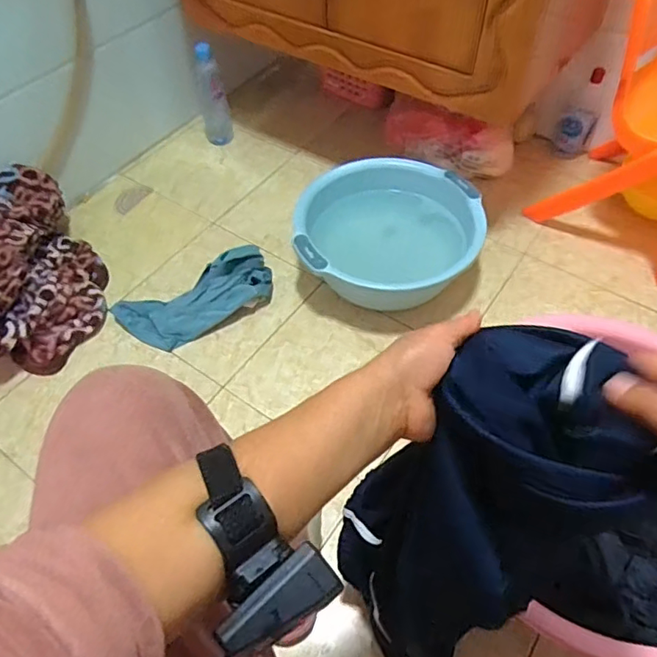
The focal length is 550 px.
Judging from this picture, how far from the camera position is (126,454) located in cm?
40.4

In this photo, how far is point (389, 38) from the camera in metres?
1.002

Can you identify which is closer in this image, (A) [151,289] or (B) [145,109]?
(A) [151,289]

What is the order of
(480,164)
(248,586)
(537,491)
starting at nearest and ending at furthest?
(248,586)
(537,491)
(480,164)

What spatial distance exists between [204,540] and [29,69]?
112.8cm

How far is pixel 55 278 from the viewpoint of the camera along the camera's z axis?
112.1cm

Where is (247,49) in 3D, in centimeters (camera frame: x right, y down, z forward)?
(-23.6, -81.2, 160.8)

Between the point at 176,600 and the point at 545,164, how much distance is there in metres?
1.491

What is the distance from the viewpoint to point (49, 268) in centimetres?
115.7

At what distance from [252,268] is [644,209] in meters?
0.850

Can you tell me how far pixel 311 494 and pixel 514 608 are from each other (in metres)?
0.381

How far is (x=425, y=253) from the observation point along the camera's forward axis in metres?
1.242

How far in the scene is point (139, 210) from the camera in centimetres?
131.9

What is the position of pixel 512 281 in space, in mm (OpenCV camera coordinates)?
(390, -101, 1171)

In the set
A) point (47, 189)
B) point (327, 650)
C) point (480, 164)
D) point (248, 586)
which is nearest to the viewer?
point (248, 586)

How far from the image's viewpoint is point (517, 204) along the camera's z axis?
1.367 meters

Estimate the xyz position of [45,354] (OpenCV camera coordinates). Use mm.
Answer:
(-541, 50, 1058)

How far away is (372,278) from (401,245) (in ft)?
0.322

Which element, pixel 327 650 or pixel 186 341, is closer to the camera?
pixel 327 650

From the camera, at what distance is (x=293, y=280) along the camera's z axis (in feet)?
3.835

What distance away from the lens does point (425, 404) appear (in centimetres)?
39.3

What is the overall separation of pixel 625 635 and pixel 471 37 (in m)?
0.889
